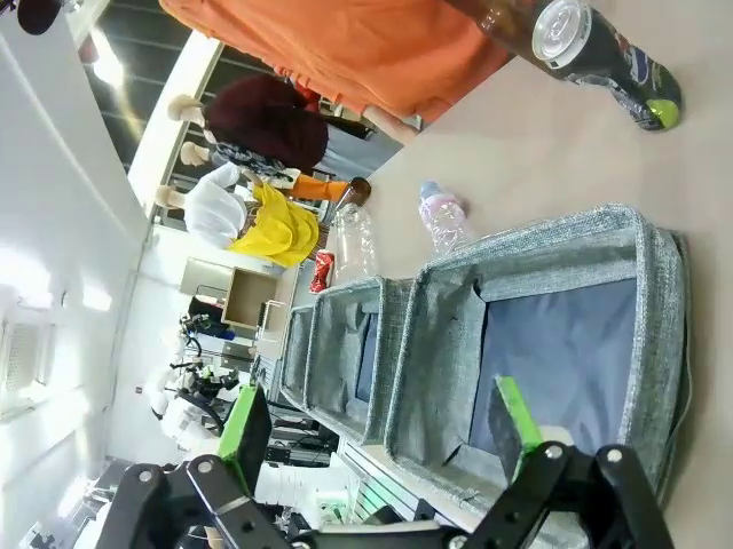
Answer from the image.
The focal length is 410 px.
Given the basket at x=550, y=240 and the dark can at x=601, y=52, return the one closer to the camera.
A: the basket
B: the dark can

B: the dark can

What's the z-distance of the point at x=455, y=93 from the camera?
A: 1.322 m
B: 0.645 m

B: 0.645 m

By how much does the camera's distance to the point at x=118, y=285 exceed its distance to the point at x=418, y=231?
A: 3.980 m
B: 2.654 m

A: 3.980 m

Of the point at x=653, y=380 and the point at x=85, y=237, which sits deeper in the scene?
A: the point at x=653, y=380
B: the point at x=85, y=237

B: the point at x=85, y=237

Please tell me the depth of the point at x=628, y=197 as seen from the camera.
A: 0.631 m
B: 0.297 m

B: 0.297 m

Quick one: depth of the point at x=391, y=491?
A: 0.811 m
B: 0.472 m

A: 0.811 m

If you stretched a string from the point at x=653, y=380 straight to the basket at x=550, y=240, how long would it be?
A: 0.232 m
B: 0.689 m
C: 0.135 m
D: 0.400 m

C: 0.135 m

